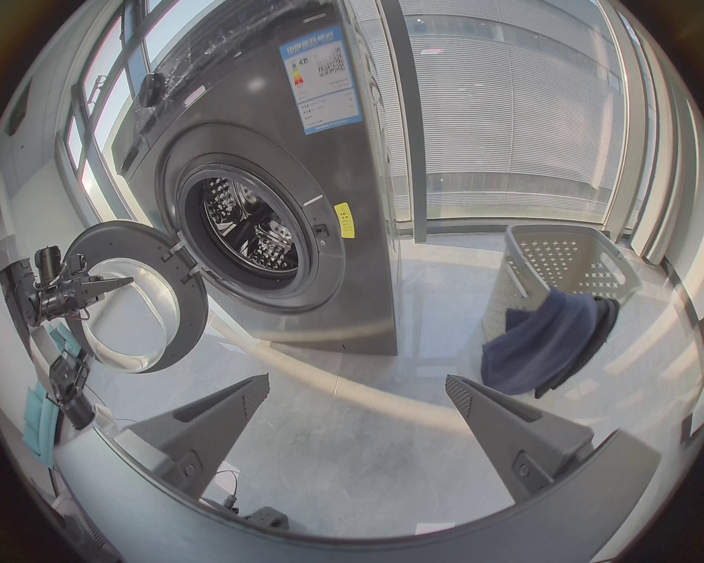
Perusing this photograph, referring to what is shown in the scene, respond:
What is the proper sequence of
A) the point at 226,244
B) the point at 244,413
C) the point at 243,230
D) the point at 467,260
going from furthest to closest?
the point at 467,260
the point at 243,230
the point at 226,244
the point at 244,413

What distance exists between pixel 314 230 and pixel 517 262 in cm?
41.3

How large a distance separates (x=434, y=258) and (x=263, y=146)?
0.842m

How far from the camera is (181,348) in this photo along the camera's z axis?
0.437m

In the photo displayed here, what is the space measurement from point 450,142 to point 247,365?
1338mm

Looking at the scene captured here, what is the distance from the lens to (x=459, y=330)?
0.588 m

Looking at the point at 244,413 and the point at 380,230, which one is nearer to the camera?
the point at 244,413

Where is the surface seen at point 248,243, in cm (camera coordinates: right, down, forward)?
(-38.0, -13.6, 63.3)

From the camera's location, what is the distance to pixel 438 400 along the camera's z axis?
455 millimetres

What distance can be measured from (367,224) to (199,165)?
0.978ft

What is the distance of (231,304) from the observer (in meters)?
0.538

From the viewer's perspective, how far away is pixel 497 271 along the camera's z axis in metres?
0.718

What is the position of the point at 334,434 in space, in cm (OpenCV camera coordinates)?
(-5.2, 43.6, 45.0)

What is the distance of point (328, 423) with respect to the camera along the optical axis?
473 millimetres

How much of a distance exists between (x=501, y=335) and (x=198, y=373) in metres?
1.135

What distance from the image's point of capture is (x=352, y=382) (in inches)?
21.73

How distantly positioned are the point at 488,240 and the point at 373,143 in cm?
98.9

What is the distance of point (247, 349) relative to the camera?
0.721 m

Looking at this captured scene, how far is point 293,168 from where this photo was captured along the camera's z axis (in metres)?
0.219

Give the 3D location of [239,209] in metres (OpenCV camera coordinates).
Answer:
(-0.425, -0.271, 0.628)

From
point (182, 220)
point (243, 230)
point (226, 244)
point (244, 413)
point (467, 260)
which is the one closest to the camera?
point (244, 413)

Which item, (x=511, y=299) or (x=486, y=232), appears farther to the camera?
(x=486, y=232)

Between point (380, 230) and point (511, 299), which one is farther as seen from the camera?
point (511, 299)
